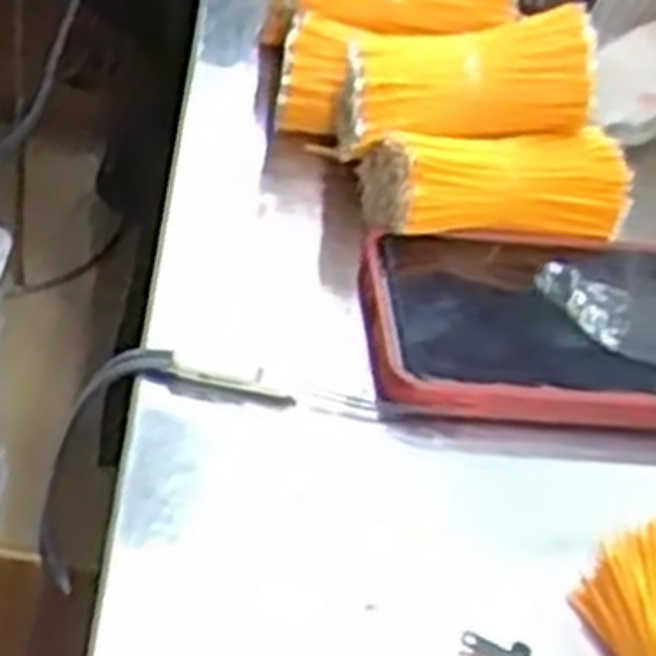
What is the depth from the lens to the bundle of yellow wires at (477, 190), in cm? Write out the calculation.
Opposite edges: (357, 183), (632, 183)
Actual size across the view ~ 9.4 cm
Size in the image = 632 - 357 = 275 px
Focal length ~ 1340 px
Distance = focal length * actual size / size in the image = 1340 * 9.4 / 275 = 45.8 cm
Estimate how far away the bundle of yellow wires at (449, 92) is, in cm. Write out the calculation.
Opposite edges: (339, 99), (594, 64)
Actual size across the view ~ 8.8 cm
Size in the image = sqrt((594 - 339)**2 + (99 - 64)**2) = 257 px
Distance = focal length * actual size / size in the image = 1340 * 8.8 / 257 = 45.9 cm
